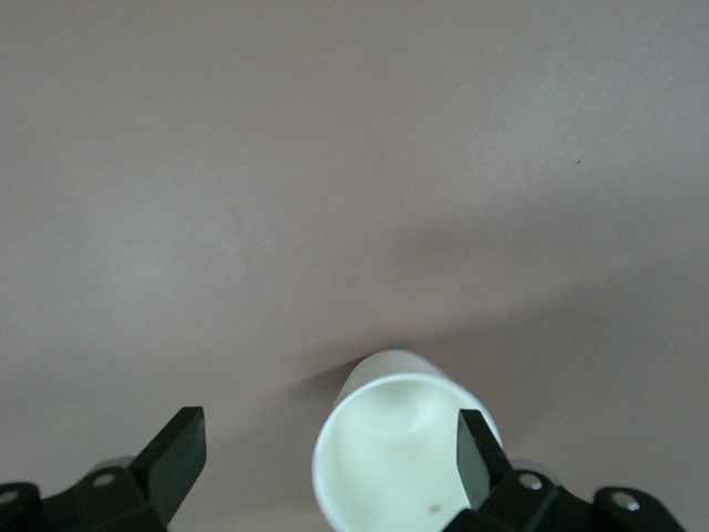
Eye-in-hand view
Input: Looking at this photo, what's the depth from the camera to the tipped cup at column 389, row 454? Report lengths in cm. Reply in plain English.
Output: Estimated at 23.9 cm.
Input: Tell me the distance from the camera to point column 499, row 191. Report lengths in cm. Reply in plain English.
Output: It's 24.5 cm away.
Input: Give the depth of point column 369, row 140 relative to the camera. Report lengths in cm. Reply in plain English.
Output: Depth: 24.4 cm.
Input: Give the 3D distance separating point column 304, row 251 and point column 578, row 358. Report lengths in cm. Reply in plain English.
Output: Estimated: 17.3 cm.
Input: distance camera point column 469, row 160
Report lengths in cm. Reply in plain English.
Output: Roughly 24.4 cm.
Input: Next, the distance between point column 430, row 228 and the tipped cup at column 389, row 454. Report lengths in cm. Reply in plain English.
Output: About 12.9 cm.
